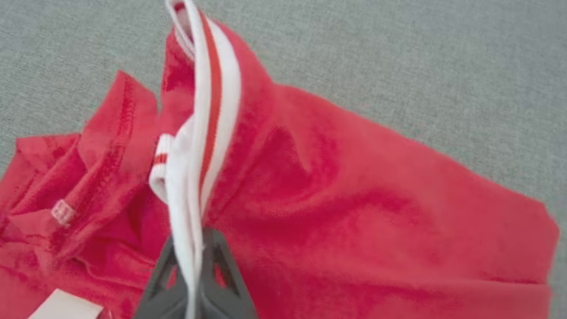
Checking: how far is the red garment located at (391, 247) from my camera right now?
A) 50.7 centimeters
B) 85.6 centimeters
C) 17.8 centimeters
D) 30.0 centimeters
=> C) 17.8 centimeters
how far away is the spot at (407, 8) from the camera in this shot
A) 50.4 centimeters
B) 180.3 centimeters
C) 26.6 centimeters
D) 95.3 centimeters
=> C) 26.6 centimeters
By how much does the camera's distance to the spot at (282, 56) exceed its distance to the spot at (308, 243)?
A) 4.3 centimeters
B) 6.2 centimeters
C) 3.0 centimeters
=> B) 6.2 centimeters
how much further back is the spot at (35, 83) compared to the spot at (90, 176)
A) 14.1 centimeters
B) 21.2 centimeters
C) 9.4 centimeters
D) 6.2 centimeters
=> D) 6.2 centimeters
